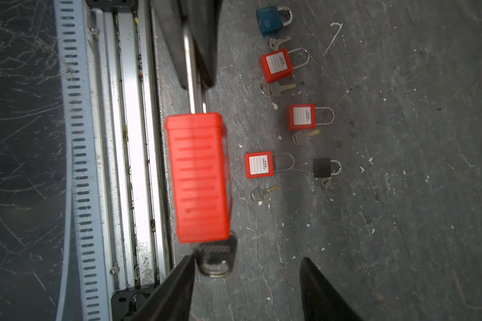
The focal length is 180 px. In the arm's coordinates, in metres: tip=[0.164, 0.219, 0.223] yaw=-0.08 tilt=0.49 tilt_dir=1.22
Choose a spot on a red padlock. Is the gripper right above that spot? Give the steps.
Red padlock: pixel (277, 67)
Where the gripper would land: (227, 193)
Gap right in the picture ≈ 0.082 m
Gap up in the picture ≈ 0.196 m
Picture right, in the arm's axes = (cos(yaw), sin(yaw)) = (cos(-0.08), sin(-0.08)) = (0.997, -0.080)
Picture up, in the arm's axes = (-sin(yaw), cos(yaw)) = (0.080, 0.997)
Move = gap right × picture right + gap up × picture up = 0.082 × (0.997, -0.080) + 0.196 × (0.080, 0.997) = (0.097, 0.189) m
Target = tip + move = (0.164, 0.219) + (0.097, 0.189) = (0.261, 0.408) m
Distance to move = √(0.097² + 0.189²) = 0.212 m
Lined up (within 0.02 m)? 0.212 ≥ 0.02, so no
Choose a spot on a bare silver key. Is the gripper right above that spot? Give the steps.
Bare silver key: pixel (302, 136)
Where the gripper would land: (227, 193)
Gap right in the picture ≈ 0.134 m
Gap up in the picture ≈ 0.094 m
Picture right, in the arm's axes = (cos(yaw), sin(yaw)) = (cos(-0.08), sin(-0.08)) = (0.997, -0.080)
Picture up, in the arm's axes = (-sin(yaw), cos(yaw)) = (0.080, 0.997)
Move = gap right × picture right + gap up × picture up = 0.134 × (0.997, -0.080) + 0.094 × (0.080, 0.997) = (0.141, 0.083) m
Target = tip + move = (0.164, 0.219) + (0.141, 0.083) = (0.305, 0.302) m
Distance to move = √(0.141² + 0.083²) = 0.164 m
Lined up (within 0.02 m)? 0.164 ≥ 0.02, so no
